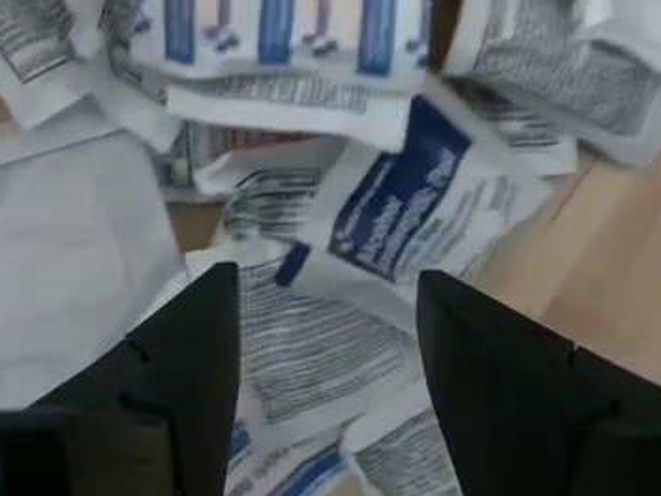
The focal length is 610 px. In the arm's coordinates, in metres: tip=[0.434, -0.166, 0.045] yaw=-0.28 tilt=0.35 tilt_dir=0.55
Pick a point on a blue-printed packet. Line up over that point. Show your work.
Blue-printed packet: at (399, 211)
Going straight down, the gripper lands at: (309, 272)
Offset right in the picture ≈ 0.019 m
Offset up in the picture ≈ 0.012 m
Picture right, in the arm's axes = (cos(yaw), sin(yaw)) = (cos(-0.28), sin(-0.28)) = (0.961, -0.276)
Picture up, in the arm's axes = (-sin(yaw), cos(yaw)) = (0.276, 0.961)
Move = offset right * picture right + offset up * picture up = 0.019 * (0.961, -0.276) + 0.012 * (0.276, 0.961) = (0.022, 0.006) m
Goal = tip + move = (0.434, -0.166) + (0.022, 0.006) = (0.456, -0.160) m
Length of the move = sqrt(0.022^2 + 0.006^2) = 0.023 m
Lined up before moving (within 0.02 m)? 0.023 >= 0.02, so no
